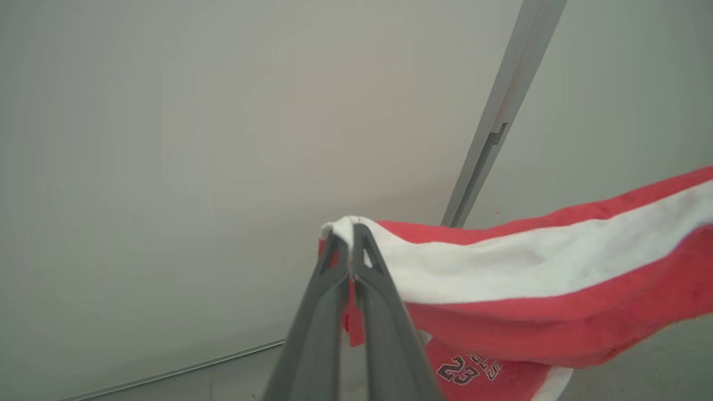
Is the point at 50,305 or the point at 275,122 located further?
the point at 50,305

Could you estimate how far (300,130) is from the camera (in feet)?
0.848

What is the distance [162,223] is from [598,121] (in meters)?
0.623

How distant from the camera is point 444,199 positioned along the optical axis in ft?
1.343

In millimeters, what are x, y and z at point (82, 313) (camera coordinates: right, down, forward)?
(-327, 145, 313)

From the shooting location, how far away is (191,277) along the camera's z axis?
0.334 metres

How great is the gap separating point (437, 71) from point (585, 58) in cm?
22.2

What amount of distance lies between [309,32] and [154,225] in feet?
0.776

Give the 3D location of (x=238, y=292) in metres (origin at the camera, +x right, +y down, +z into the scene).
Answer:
(-0.161, 0.138, 0.382)

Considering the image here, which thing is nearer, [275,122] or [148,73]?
[148,73]

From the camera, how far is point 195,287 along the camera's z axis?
34.6 centimetres

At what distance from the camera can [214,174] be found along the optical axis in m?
0.258

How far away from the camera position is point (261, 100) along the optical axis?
0.230 metres

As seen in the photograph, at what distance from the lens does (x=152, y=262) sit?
300 mm

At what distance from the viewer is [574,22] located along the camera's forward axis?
0.292 meters

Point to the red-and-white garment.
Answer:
(529,267)

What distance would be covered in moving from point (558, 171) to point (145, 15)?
23.10 inches

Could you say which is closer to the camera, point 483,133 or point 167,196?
point 167,196
